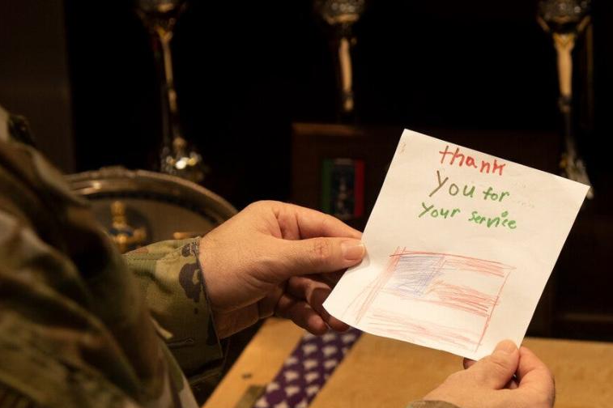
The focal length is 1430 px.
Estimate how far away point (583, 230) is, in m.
1.43
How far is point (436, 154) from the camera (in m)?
0.99
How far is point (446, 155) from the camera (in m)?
0.99
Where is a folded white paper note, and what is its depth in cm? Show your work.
Location: (457, 249)
Edges: (351, 325), (559, 176)
Span in pixels = sqrt((559 - 351)**2 + (325 - 176)**2) = 256 px
Real span ~ 17.1 cm
Depth = focal length * real span / span in pixels = 1430 * 17.1 / 256 = 95.5 cm
